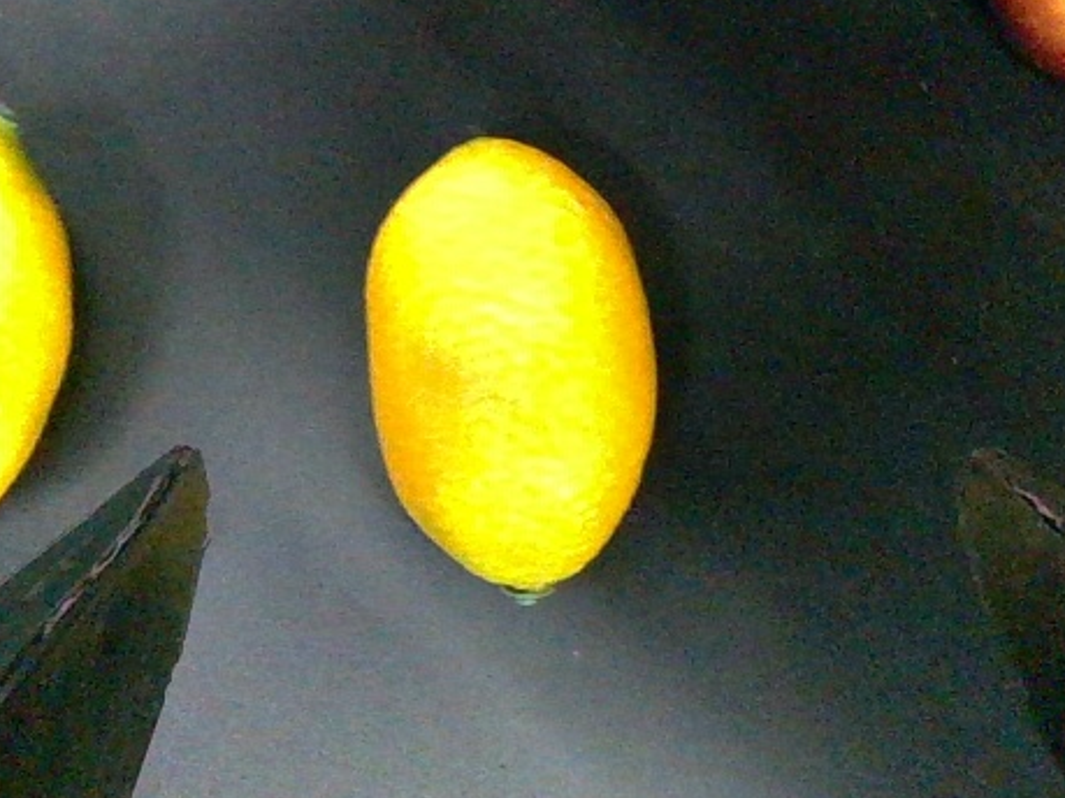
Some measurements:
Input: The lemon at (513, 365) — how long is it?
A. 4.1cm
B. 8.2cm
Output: B. 8.2cm
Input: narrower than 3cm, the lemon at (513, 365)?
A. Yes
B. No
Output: B. No
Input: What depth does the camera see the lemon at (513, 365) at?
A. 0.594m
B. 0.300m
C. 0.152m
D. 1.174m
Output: C. 0.152m
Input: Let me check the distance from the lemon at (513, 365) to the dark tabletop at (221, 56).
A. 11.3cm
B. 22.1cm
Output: A. 11.3cm
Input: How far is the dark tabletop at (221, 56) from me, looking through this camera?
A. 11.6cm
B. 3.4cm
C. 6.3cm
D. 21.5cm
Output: D. 21.5cm
